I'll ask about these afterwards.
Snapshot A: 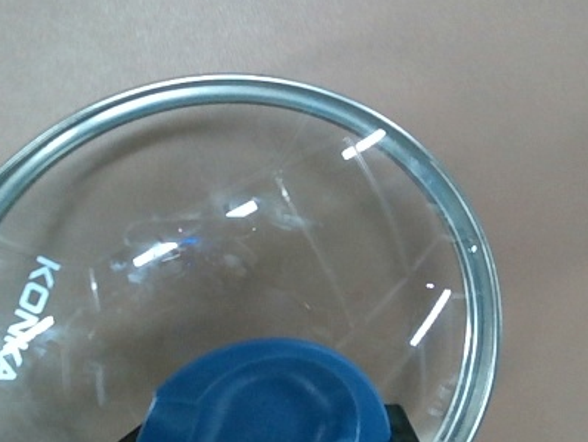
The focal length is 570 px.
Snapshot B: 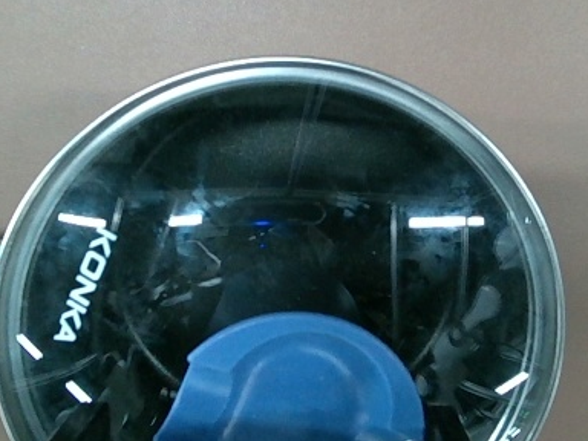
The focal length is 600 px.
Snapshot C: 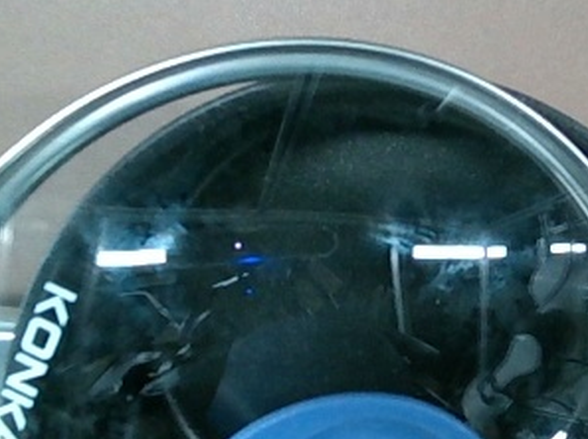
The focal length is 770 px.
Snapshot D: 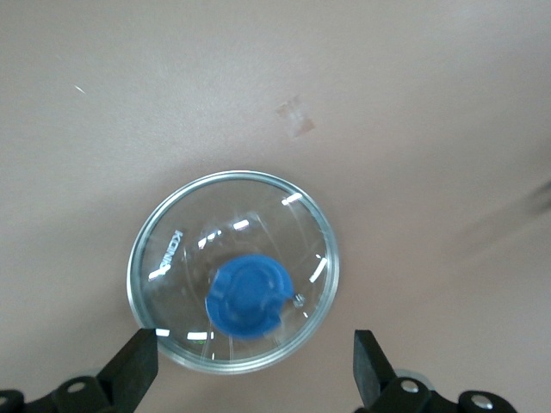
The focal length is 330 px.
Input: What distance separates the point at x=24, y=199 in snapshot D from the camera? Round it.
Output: ~0.24 m.
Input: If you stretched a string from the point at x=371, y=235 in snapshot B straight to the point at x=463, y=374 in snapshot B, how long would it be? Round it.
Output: ~0.05 m.
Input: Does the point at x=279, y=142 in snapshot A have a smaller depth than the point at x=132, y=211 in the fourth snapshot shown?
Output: Yes.
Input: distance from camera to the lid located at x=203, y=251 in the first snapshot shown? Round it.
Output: ~0.19 m.
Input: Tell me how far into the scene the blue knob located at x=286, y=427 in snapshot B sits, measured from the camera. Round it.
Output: ~0.13 m.
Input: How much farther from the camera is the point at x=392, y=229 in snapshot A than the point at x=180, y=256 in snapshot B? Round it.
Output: 0.03 m.
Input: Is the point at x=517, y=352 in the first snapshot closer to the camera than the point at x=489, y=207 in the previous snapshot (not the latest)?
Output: No.
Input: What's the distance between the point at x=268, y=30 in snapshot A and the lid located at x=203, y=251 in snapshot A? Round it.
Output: ~0.08 m.
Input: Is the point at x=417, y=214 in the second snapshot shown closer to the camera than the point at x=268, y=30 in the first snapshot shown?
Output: Yes.
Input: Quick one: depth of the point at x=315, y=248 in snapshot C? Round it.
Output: ~0.17 m.
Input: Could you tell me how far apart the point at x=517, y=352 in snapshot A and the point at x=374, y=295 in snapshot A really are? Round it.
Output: ~0.09 m.
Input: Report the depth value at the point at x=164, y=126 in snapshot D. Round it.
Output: ~0.26 m.
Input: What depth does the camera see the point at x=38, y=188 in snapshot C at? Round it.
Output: ~0.17 m.
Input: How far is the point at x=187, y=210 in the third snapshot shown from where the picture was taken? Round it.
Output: ~0.17 m.
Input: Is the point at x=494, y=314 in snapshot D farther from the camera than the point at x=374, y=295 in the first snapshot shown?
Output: Yes.
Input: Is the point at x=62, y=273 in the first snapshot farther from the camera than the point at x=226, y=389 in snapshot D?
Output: No.
